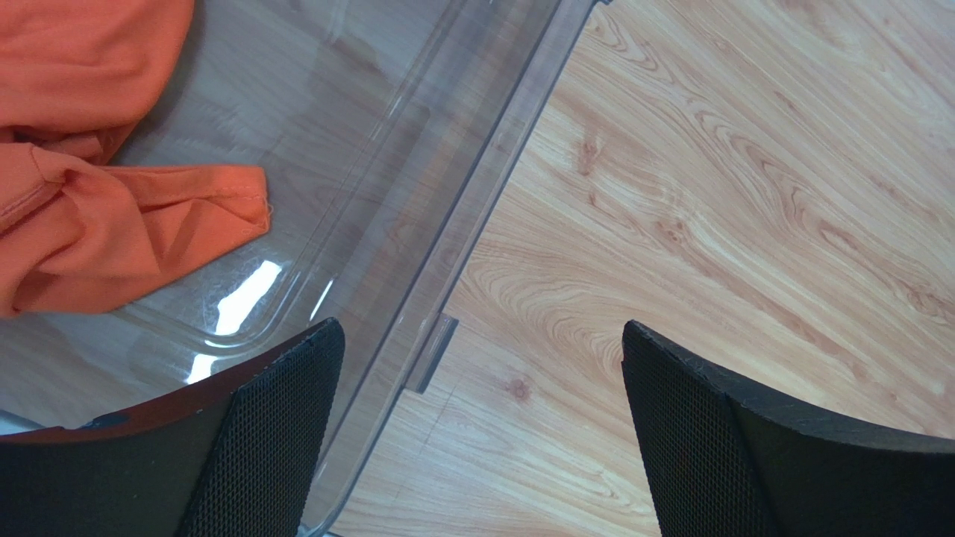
How far forward, along the gripper's axis, is the cloth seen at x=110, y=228 from the tips of the jaws? A rough figure will do. Tell me briefly. -> Something like 55 mm.
left or right to line up w/ the cloth? Tell me briefly. -> That's left.
